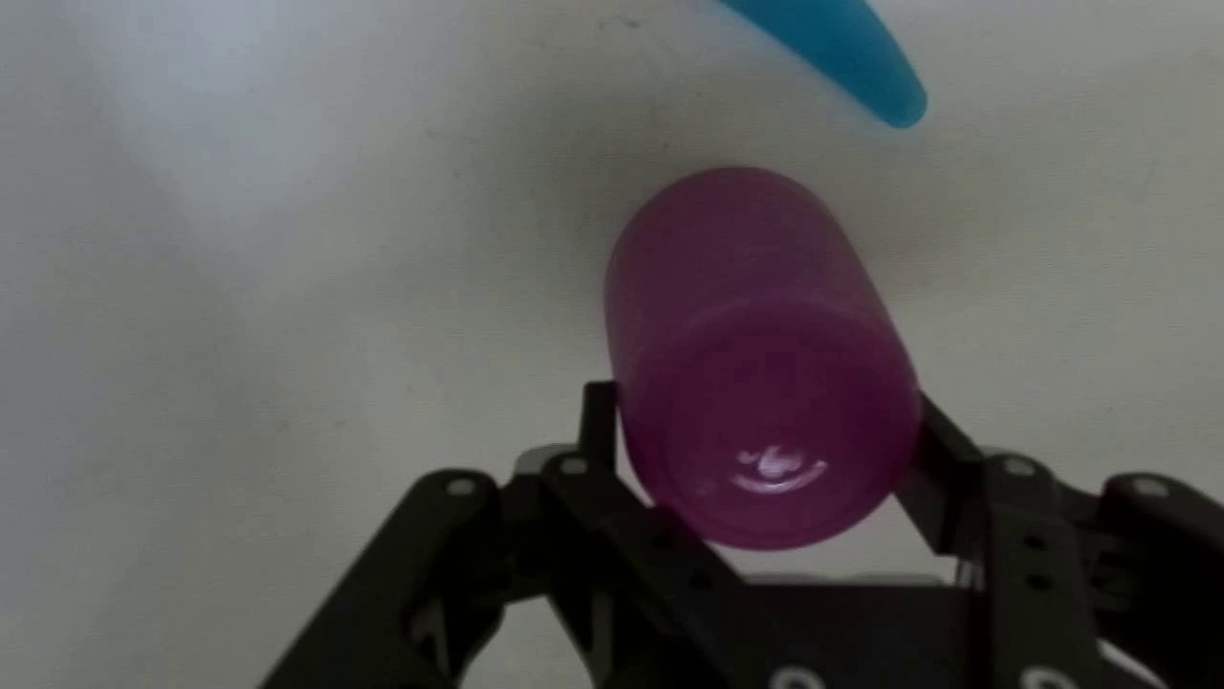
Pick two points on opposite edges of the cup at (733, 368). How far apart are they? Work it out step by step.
True span ≈ 5.8 cm
Edges: (623, 420), (880, 300)
Apparent span = √((880 - 623)² + (420 - 300)²) = 284 px
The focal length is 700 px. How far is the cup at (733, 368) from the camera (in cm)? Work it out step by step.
Distance = focal length · true span / apparent span = 700 · 5.8 / 284 = 14.3 cm
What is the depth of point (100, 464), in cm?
25.1
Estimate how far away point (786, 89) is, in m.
0.193
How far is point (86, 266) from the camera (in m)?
0.218
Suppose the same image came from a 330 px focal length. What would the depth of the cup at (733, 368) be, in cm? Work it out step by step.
Distance = focal length · true span / apparent span = 330 · 5.8 / 284 = 6.7 cm
